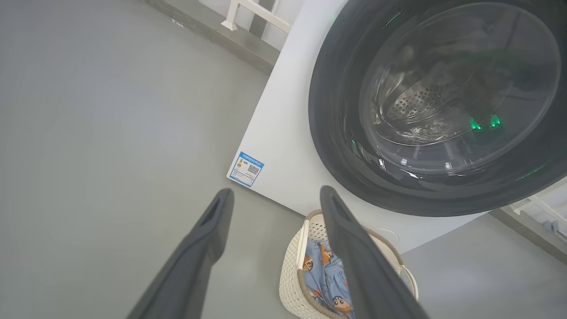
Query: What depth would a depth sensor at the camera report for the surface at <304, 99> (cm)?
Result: approx. 39.6cm
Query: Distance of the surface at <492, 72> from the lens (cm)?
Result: approx. 34.6cm
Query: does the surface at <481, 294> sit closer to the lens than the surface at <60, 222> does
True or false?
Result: false
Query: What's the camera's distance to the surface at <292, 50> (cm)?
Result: approx. 35.6cm
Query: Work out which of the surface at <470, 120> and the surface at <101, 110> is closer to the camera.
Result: the surface at <470, 120>
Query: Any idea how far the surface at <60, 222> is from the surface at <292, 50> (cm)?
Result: approx. 51.3cm
